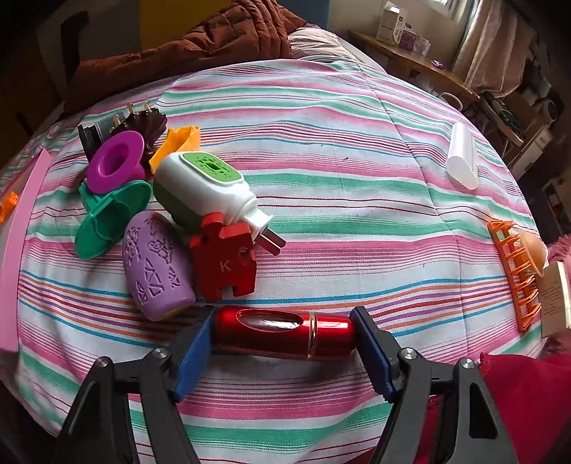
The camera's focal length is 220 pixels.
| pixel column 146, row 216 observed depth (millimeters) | 120 |
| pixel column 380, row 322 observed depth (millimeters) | 121 |
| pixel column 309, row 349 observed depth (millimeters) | 95 |
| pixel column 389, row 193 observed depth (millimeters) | 172 |
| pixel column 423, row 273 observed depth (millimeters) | 134 |
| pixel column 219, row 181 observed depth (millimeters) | 111 |
